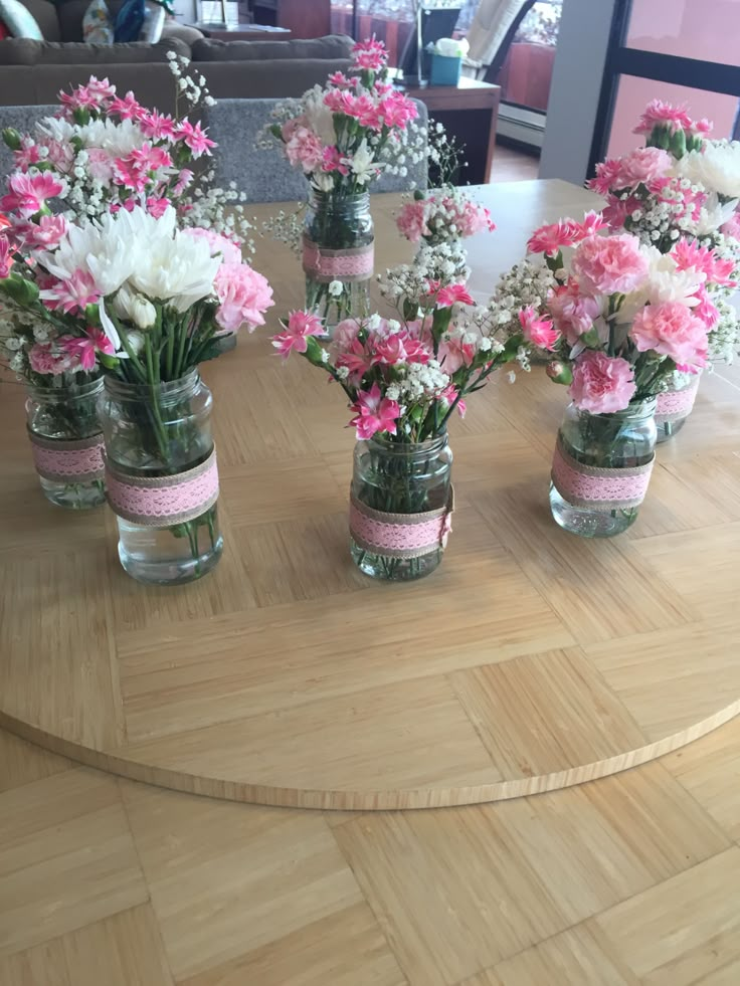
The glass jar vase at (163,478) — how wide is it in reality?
3.2 in

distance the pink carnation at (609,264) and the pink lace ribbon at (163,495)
14.0 in

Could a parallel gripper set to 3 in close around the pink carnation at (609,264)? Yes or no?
yes

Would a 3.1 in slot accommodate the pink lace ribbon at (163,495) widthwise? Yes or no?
yes

